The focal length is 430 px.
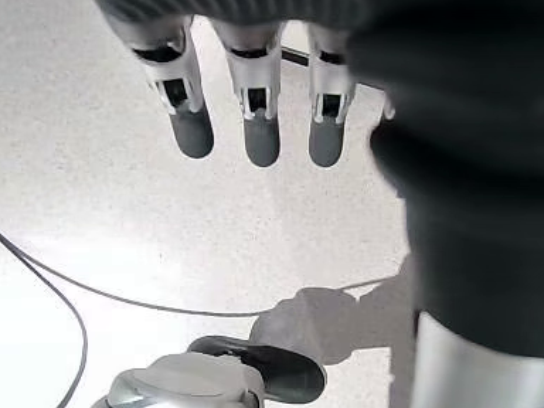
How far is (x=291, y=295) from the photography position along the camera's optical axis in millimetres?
658

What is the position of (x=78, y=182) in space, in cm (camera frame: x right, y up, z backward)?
(-28.5, 2.9, -67.0)

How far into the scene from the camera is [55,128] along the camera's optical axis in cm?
68.6

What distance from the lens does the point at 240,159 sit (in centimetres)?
70.2

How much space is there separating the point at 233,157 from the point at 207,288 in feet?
0.681

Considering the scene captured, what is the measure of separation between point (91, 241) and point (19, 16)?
1.159ft

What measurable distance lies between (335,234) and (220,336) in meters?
0.239

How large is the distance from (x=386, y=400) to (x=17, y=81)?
72.8 cm

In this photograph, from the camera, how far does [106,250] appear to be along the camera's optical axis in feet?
2.134

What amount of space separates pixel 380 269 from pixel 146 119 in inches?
16.78

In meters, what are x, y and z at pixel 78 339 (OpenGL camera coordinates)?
(-0.280, -0.196, -0.617)

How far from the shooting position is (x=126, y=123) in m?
0.693

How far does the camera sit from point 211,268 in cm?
65.8

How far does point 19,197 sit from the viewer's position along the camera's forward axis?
662 millimetres

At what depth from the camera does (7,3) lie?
2.383 feet

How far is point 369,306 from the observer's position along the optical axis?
2.147 ft

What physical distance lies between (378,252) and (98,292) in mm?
430

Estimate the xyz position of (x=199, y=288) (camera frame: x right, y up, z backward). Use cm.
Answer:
(-11.2, -12.8, -65.0)
